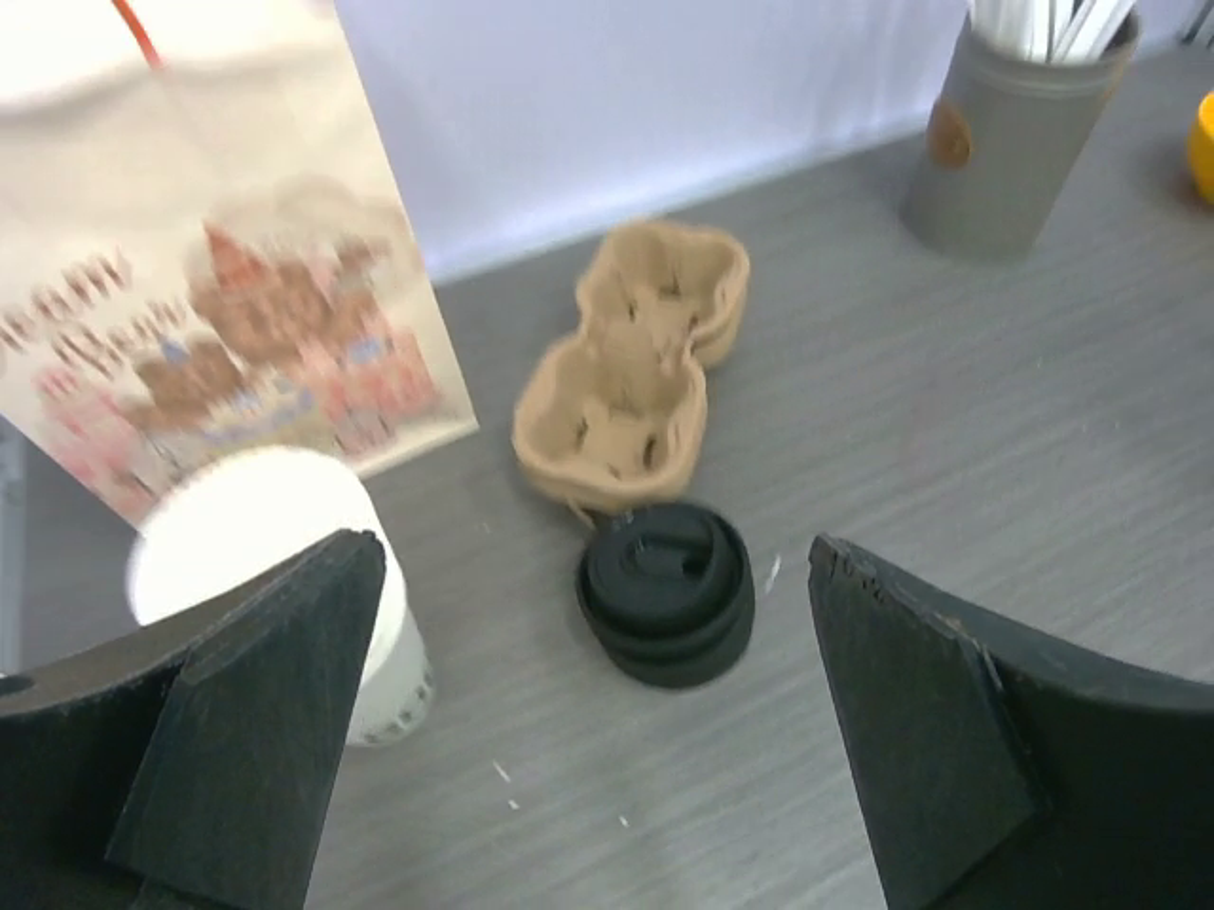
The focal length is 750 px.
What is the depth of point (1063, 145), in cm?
50.0
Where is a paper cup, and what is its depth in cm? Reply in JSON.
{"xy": [258, 507], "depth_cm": 29.6}
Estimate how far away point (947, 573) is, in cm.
43.0
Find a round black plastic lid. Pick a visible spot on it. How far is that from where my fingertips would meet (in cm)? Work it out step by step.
Where the fingertips would meet: pixel (591, 550), depth ≈ 14.9 cm
Round black plastic lid: pixel (664, 573), depth ≈ 36.7 cm
Ahead = object depth - fingertip depth = 36.7 - 14.9 = 21.8 cm
Right of the fingertips ≈ 3.1 cm
Down from the fingertips ≈ 3.8 cm
Distance = √(ahead² + right² + down²) = √(21.8² + 3.1² + 3.8²) = 22.3 cm
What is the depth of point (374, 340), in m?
0.42
